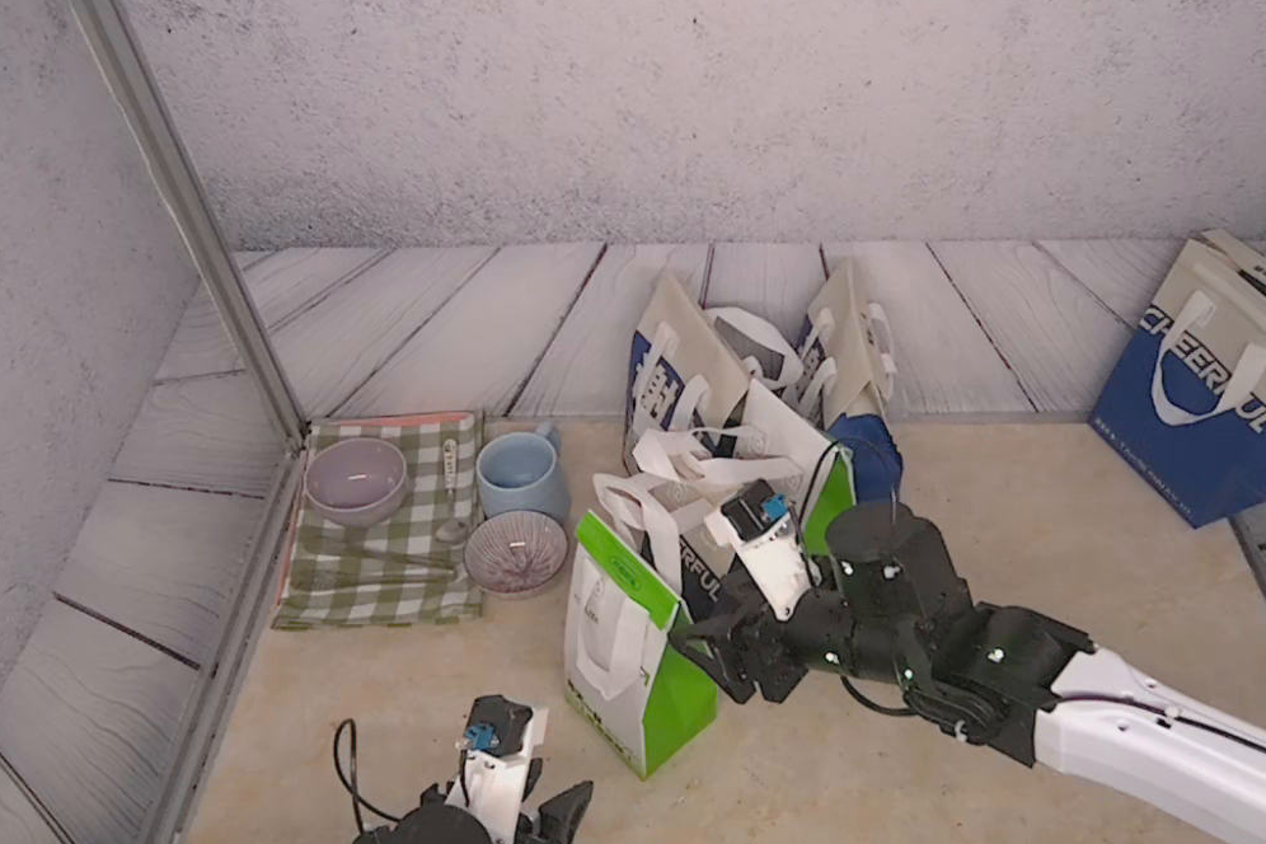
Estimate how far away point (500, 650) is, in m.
1.024
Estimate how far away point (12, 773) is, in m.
0.763
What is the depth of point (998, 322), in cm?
116.8
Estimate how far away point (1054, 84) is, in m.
0.942
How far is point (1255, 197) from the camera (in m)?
1.036
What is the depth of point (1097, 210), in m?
1.049
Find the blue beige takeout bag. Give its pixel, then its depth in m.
(1233, 353), 0.996 m
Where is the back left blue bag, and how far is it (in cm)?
(681, 373), 102.0 cm
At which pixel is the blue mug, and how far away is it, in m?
(517, 469), 1.124 m
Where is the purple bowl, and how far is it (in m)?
(356, 483), 1.130 m
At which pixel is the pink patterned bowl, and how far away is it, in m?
(520, 551), 1.085 m
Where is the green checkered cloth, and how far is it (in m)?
(412, 563), 1.090 m
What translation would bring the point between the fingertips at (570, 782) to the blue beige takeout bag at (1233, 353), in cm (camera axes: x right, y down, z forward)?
65.1, -35.8, 28.6
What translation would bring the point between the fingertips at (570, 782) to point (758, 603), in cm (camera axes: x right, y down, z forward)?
13.6, -13.8, -4.8
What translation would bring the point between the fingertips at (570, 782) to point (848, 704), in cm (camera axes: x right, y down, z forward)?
20.3, -6.1, -1.7
